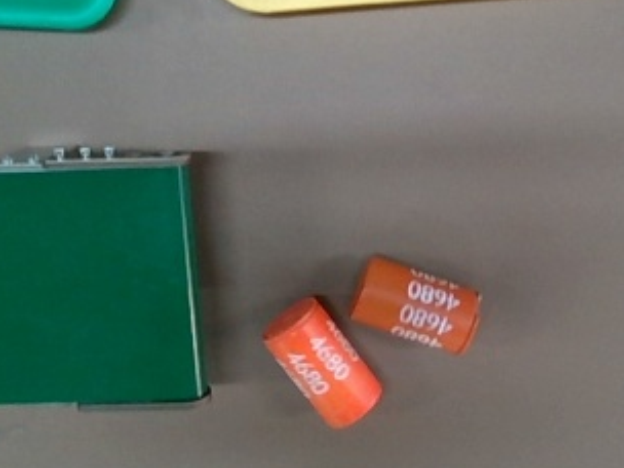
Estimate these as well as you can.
Operator: Is it more than 800 mm from the camera to the spot at pixel (56, 179)? Yes or no?
Robot: no
Operator: How far away does the spot at pixel (573, 200) sit from the point where this was shot? No need to be exact.
Robot: Its depth is about 526 mm.
Operator: distance from the spot at pixel (319, 347) to the spot at pixel (405, 95)? No need to be exact.
Robot: It comes to 173 mm.
Operator: For this image, determine the depth of the spot at pixel (1, 23). No need to be exact.
Robot: About 496 mm from the camera.
Operator: Estimate, in the real 3D scene, the distance from the spot at pixel (56, 179) to the spot at pixel (200, 79). No need to be exact.
Robot: ~113 mm
Operator: Report the depth value at the spot at pixel (128, 111). No need to be exact.
Robot: That's 528 mm.
Operator: Give the depth of the spot at pixel (200, 79) relative to the camera. No need to be exact.
Robot: About 519 mm.
